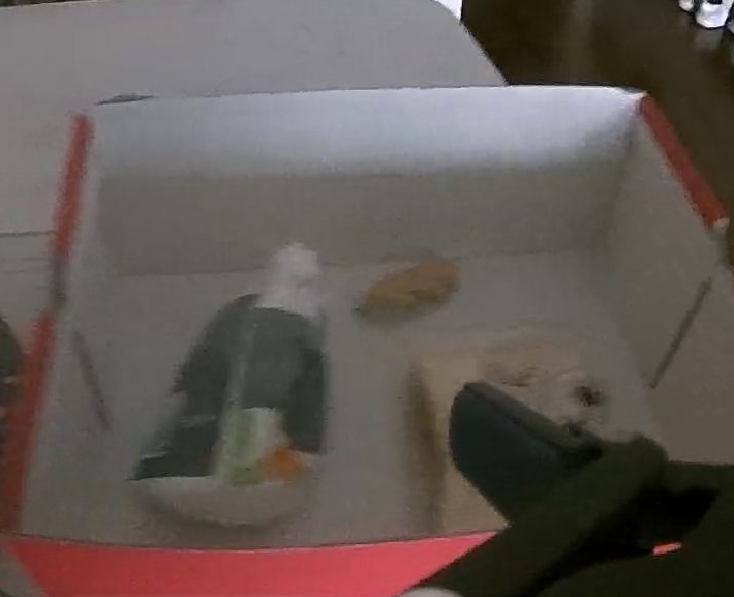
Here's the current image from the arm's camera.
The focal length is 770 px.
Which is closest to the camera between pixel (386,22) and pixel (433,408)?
Pixel (433,408)
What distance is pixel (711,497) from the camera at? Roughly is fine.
~85 mm
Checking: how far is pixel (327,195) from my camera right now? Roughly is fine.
~382 mm
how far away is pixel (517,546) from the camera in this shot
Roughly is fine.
~74 mm
